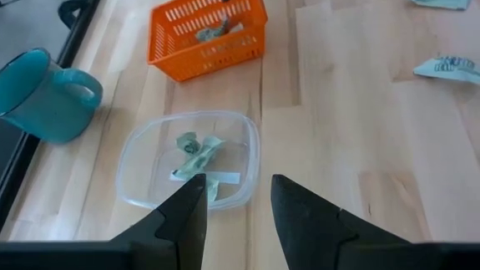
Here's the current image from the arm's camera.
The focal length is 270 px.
[request] Say how far the tool tip is from the orange basket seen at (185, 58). Report lengths in centimeters. Tell me briefly.
[reply] Looks like 25.1 cm.
[request] fingers to the teal cup how far
Report lengths in centimeters. Answer in a sentence.
[reply] It measures 32.9 cm.
